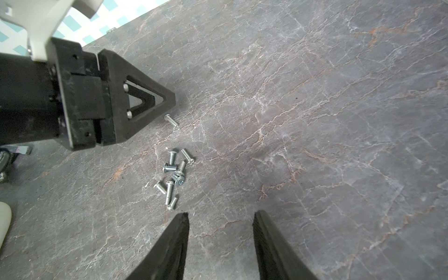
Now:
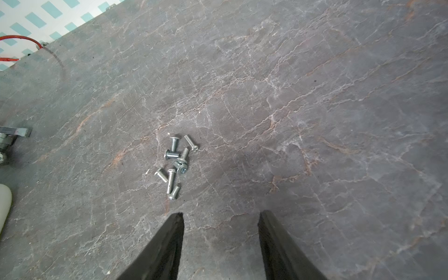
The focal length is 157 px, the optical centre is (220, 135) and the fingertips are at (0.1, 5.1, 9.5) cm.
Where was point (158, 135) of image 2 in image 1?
[156, 150]
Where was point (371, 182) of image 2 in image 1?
[346, 187]
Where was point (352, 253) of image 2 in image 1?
[332, 251]
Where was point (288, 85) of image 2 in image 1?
[273, 102]
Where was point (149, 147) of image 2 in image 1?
[149, 161]
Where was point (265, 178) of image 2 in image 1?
[255, 187]
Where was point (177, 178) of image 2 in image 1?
[175, 189]
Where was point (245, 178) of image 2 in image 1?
[237, 187]
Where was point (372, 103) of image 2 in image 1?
[345, 117]
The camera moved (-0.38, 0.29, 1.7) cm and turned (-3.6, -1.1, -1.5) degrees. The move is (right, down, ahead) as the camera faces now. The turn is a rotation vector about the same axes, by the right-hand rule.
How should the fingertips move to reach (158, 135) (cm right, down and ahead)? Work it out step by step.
In image 1: (156, 150)
Lens distortion: small
Without the rotation = (156, 150) rotated by (3.6, 1.1, 1.5) degrees = (159, 138)
Disparity in y = 138 - 135 = 3 px, too small to triangulate
Depth by eye ≈ 19.7 cm
Right of the camera = (x - centre x) * depth / focal length = (158 - 220) * 19.7 / 157 = -7.8 cm
Down from the camera = (y - centre y) * depth / focal length = (135 - 135) * 19.7 / 157 = 0.0 cm
Offset = (right, down, depth) - fingertips = (-7.8, 0.0, 19.7) - (0.1, 5.1, 9.5) = (-7.9, -5.1, 10.2) cm
If I closed now, would that point be between the fingertips? no
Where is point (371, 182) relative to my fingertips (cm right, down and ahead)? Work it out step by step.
In image 1: (346, 187)
Lens distortion: small
Without the rotation = (346, 187) rotated by (3.6, 1.1, 1.5) degrees = (347, 180)
Disparity in x = 347 - 371 = -24 px
Pixels from centre = 347 - 220 = 127 px
Depth = (focal length * move right - pixels from centre * move ahead) / disparity = (157 * (-0.38) - 127 * 1.7) / (-24) = (-59.66 - 215.9) / (-24) = -275.56 / (-24) = 11.5 cm
Right of the camera ≈ 11.1 cm
Down from the camera ≈ 3.2 cm
Offset = (right, down, depth) - fingertips = (11.1, 3.2, 11.5) - (0.1, 5.1, 9.5) = (11.0, -1.9, 2.0) cm
If I closed now, would that point be between the fingertips? no
